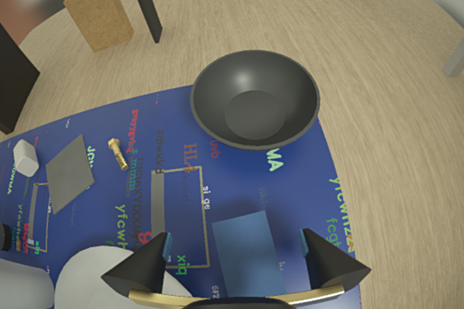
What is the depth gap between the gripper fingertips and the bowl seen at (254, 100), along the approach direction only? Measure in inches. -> approximately 5.3 inches
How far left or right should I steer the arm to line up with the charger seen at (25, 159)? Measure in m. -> left 0.288 metres
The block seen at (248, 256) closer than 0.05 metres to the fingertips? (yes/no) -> yes
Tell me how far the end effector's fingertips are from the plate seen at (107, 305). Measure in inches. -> approximately 6.1 inches
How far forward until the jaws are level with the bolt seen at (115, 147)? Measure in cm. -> approximately 9.6 centimetres
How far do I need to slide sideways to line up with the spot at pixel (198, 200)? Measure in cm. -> left 3.1 centimetres
